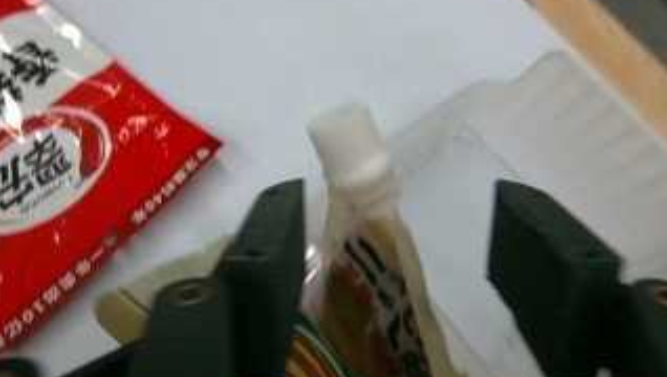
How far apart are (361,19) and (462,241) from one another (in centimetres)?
18.0

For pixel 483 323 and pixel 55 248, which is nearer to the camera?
pixel 55 248

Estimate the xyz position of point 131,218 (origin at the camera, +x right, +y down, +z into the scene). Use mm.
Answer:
(-108, 16, 252)

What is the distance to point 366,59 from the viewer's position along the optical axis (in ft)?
1.069

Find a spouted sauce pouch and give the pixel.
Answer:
[378, 281]

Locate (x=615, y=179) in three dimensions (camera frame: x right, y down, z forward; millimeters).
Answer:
(167, -6, 258)

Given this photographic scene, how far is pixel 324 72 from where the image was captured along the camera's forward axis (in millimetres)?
317

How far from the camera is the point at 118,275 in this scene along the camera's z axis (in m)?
0.251

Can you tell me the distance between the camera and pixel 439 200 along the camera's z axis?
0.963 ft

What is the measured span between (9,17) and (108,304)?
0.929 ft

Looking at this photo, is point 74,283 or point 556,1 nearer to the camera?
point 74,283

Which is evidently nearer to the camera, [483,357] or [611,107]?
[611,107]

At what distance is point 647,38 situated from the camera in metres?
1.236

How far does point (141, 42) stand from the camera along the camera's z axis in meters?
0.307

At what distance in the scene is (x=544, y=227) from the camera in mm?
80

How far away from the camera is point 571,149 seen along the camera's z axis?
27.0 cm

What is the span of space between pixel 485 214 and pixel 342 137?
0.206 meters

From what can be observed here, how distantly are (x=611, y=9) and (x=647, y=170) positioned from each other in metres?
1.300
